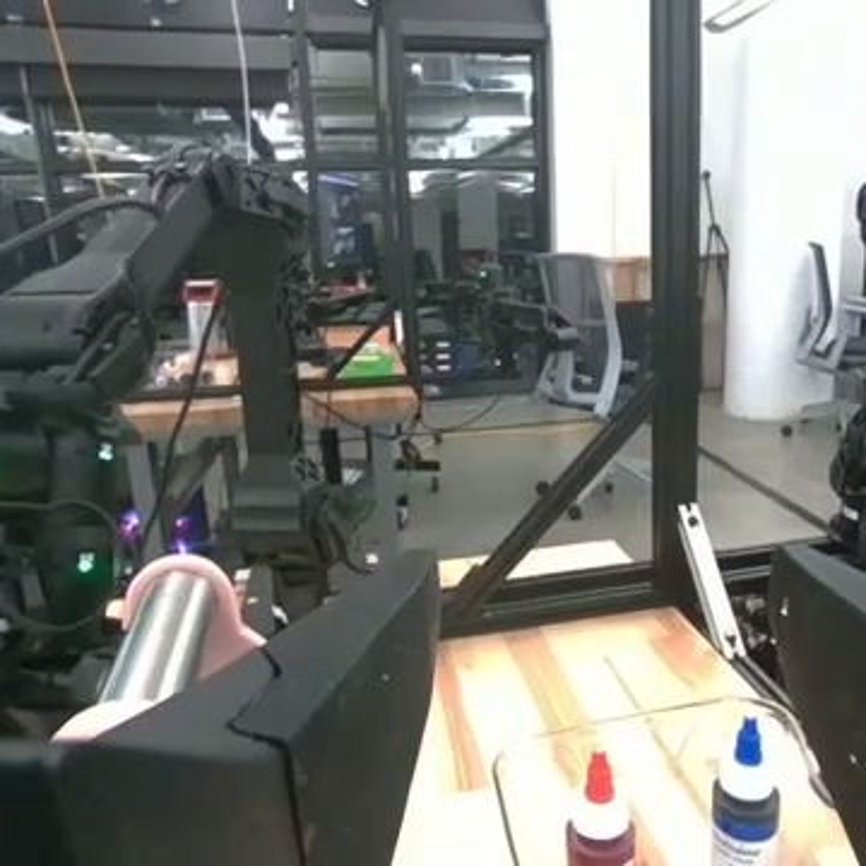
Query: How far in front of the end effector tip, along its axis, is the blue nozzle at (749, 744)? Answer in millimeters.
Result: 231 millimeters
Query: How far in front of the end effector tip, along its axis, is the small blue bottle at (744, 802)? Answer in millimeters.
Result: 215 millimeters
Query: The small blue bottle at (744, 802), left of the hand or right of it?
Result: right
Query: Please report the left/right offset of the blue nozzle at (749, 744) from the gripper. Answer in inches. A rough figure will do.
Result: 4 inches to the right
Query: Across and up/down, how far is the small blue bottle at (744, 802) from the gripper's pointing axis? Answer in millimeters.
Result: 92 millimeters to the right / 256 millimeters down
